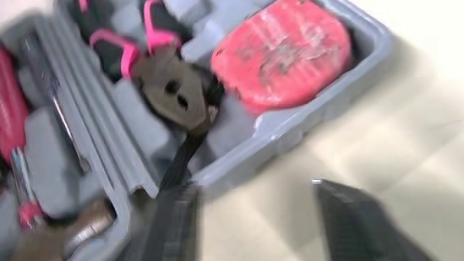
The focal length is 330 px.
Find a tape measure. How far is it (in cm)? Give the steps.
Location: (281, 49)
Edges: (236, 94), (332, 15)
Apparent span = sqrt((332 - 236)**2 + (94 - 15)**2) = 124 px
True span ~ 5.4 cm
Distance = focal length * true span / apparent span = 330 * 5.4 / 124 = 14.4 cm
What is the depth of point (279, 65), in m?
0.140
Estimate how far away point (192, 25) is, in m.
0.176
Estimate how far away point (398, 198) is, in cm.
11.8
